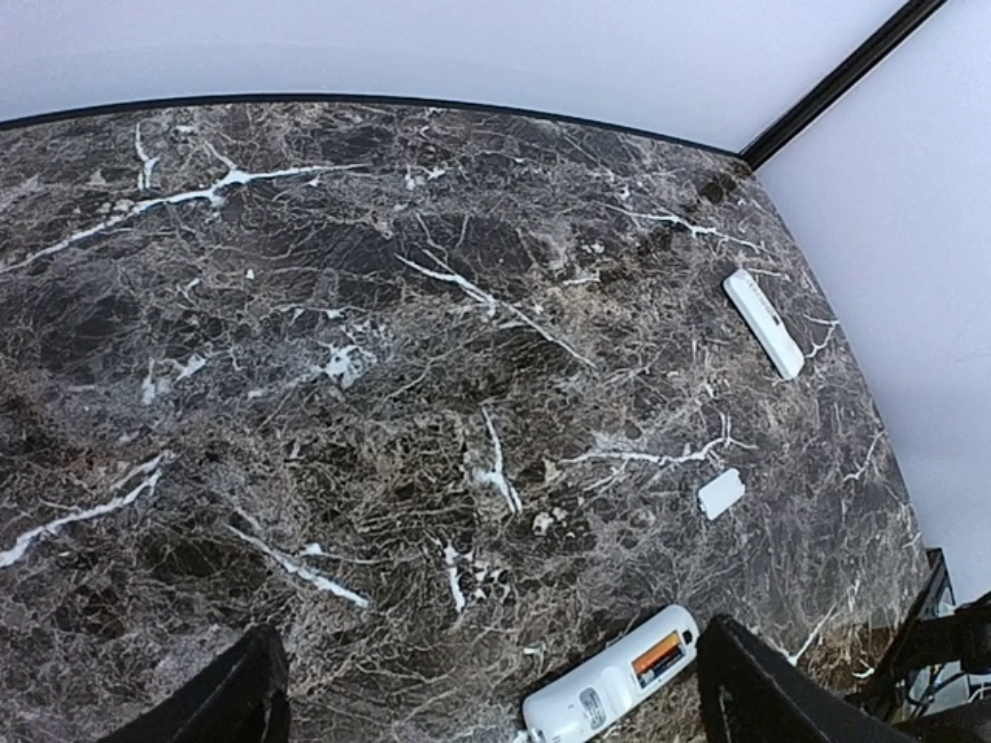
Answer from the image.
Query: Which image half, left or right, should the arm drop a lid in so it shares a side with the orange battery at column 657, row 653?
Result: right
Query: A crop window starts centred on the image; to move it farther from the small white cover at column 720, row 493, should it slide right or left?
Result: left
